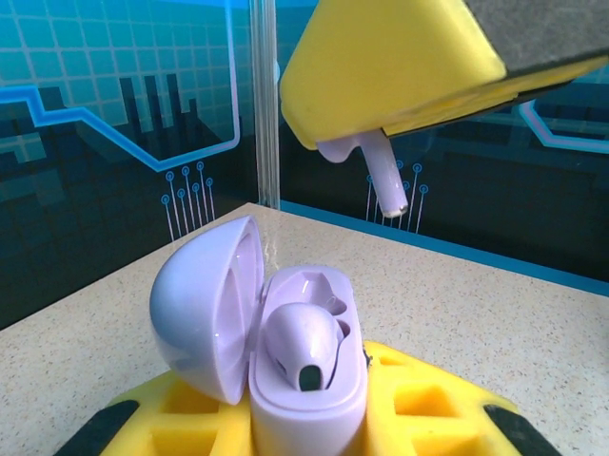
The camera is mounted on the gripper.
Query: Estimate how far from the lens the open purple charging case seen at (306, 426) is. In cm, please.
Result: 5.4
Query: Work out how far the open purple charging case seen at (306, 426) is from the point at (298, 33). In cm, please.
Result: 79.0
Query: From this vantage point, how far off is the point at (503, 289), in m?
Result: 0.572
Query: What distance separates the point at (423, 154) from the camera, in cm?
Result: 68.9
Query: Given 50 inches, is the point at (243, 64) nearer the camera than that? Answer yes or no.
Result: Yes.
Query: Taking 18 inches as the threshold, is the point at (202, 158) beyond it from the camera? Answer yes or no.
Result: Yes.
